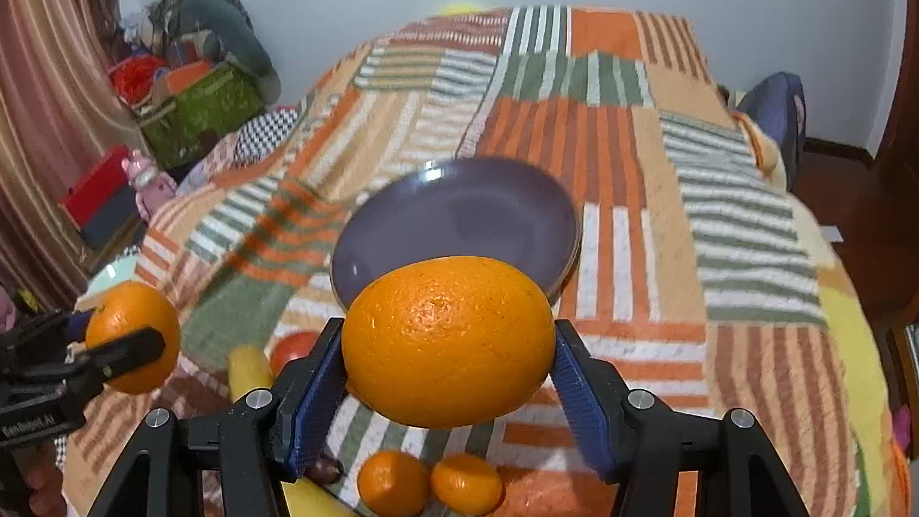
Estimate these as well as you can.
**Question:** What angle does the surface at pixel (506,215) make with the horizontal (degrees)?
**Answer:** Approx. 12°.

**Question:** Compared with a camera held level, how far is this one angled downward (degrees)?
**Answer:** Approx. 46°.

